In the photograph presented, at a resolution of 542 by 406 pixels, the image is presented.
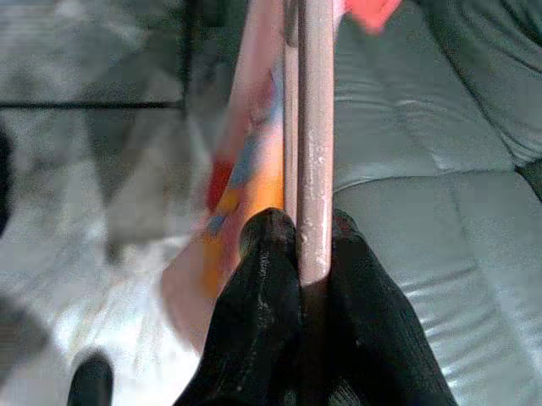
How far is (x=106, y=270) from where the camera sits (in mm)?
731

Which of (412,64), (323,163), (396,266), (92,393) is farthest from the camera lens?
(412,64)

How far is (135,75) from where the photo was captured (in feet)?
3.242

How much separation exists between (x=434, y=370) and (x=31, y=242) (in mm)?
836

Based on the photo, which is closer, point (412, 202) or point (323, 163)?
point (323, 163)

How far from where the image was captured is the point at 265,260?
6.7 cm

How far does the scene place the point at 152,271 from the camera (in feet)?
2.516

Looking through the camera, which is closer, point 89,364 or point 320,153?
point 320,153

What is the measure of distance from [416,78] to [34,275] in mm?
917

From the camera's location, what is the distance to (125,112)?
0.926 metres

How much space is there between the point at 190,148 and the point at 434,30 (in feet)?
2.370

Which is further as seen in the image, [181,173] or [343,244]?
[181,173]

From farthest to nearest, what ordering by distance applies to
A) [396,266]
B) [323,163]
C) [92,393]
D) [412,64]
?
1. [412,64]
2. [92,393]
3. [396,266]
4. [323,163]

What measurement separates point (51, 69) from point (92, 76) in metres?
0.097

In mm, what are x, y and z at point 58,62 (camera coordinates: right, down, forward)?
(-569, -368, 918)

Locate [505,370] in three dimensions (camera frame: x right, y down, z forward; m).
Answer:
(0.310, 0.227, 0.455)

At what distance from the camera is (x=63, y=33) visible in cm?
95.9

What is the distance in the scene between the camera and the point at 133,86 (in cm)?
97.1

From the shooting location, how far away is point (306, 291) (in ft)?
0.219

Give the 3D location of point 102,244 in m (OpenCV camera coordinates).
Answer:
(-0.371, 0.101, 0.758)

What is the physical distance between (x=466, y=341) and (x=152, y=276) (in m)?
0.606

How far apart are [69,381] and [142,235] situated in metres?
0.311

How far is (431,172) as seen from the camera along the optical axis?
613 mm
